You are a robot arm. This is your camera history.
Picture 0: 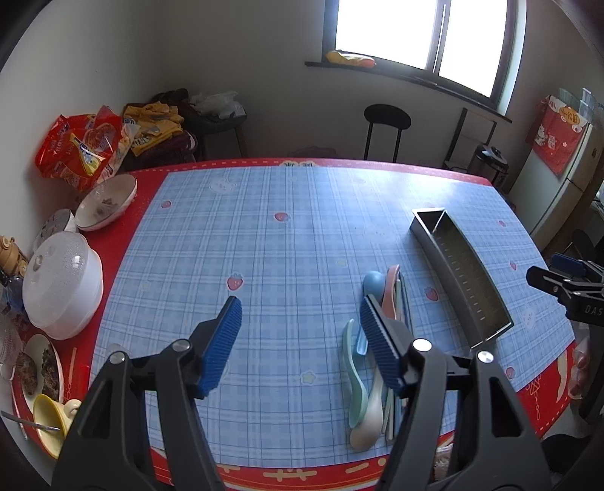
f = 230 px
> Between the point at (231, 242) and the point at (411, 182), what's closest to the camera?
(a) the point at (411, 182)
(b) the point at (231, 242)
(b)
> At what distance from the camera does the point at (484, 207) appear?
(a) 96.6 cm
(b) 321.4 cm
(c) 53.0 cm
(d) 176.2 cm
(c)
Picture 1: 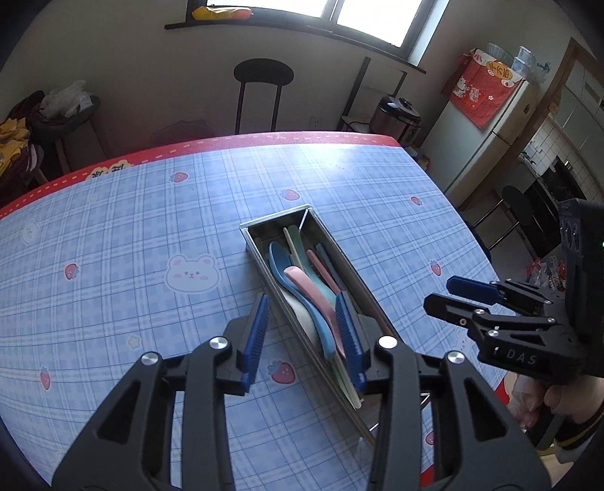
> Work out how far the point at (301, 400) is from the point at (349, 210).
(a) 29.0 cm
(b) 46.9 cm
(a)
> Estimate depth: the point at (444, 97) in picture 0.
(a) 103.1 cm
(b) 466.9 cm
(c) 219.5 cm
(a)
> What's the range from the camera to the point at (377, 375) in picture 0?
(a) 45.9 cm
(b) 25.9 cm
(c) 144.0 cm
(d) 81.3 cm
(b)
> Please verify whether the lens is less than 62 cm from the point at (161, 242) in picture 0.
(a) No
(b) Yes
(b)
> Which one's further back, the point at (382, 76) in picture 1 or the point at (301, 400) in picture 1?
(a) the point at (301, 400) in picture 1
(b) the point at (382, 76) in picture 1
(b)
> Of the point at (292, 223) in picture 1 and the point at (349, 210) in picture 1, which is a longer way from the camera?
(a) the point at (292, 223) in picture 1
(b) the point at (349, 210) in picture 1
(b)
